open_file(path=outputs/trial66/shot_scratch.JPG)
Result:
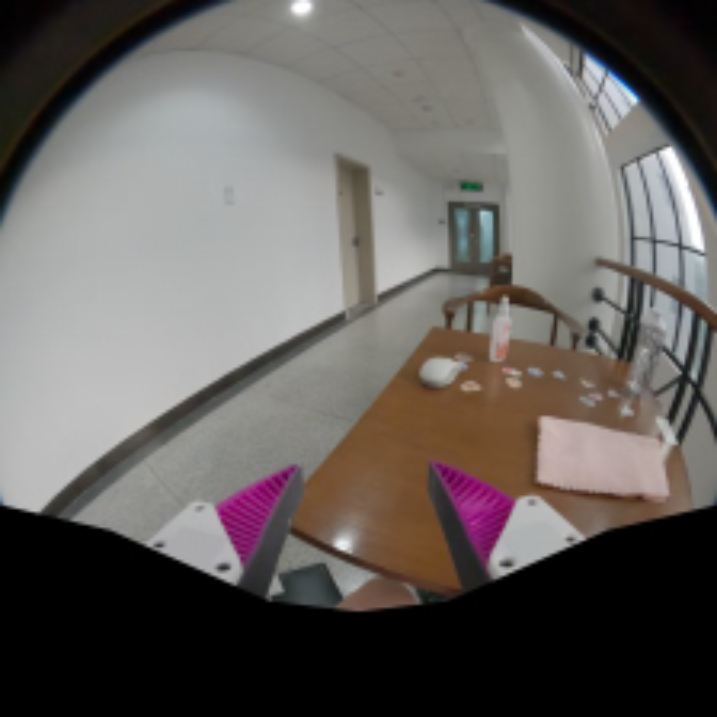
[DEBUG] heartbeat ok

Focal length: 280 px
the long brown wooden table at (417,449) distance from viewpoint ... 37 cm
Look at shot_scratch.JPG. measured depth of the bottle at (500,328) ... 56 cm
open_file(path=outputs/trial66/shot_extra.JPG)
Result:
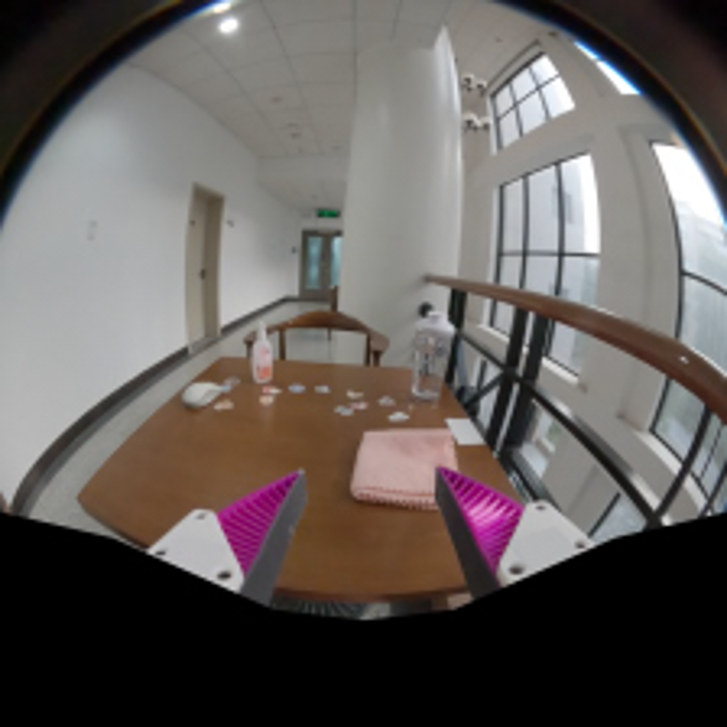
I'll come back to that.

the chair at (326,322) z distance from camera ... 143 cm
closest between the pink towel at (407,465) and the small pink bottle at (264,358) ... The pink towel
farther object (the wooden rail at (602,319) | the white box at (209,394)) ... The white box
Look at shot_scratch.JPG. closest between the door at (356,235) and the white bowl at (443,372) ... The white bowl
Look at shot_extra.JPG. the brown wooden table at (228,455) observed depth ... 41 cm
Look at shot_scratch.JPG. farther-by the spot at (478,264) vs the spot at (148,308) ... 534 cm
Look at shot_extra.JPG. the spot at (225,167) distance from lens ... 307 cm
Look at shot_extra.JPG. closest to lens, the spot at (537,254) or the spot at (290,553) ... The spot at (290,553)
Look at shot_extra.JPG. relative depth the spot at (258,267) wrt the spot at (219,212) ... 188 cm
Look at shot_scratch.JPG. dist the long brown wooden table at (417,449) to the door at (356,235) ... 396 cm
